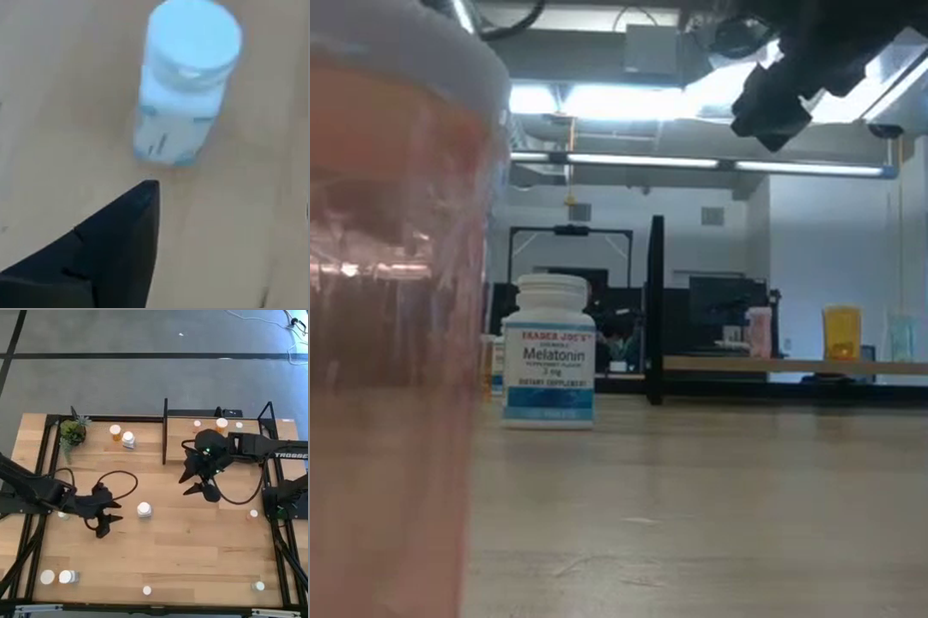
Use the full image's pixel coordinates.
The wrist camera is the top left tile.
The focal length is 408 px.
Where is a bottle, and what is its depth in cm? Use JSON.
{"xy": [184, 79], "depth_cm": 16.2}
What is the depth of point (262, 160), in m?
0.241
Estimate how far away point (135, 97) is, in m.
0.243
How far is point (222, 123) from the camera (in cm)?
24.7
